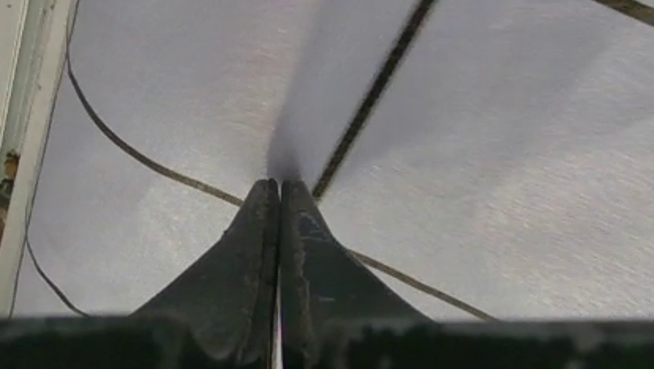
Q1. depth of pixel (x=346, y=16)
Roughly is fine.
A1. 5 in

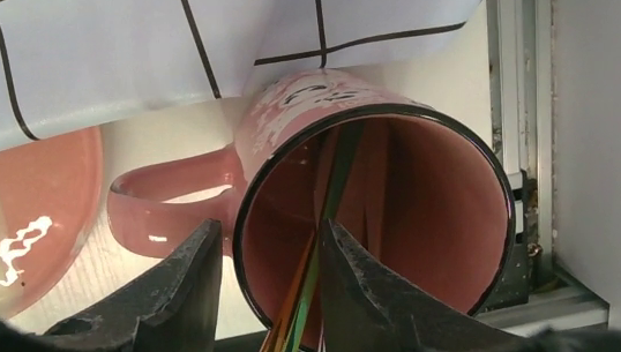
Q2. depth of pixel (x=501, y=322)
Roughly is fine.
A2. 12 in

